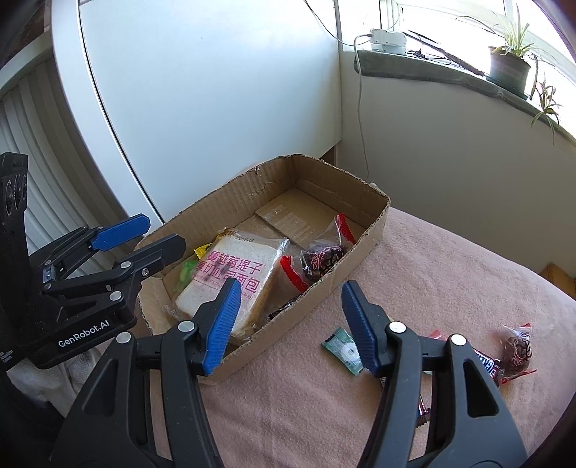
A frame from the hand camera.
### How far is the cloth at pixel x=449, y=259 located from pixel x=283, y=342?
Somewhere around 22.0 cm.

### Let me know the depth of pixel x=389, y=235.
It's roughly 25.9 cm from the lens.

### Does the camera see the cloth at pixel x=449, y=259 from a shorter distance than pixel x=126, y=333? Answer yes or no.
No

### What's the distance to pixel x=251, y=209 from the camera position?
Looks like 30.6 cm.

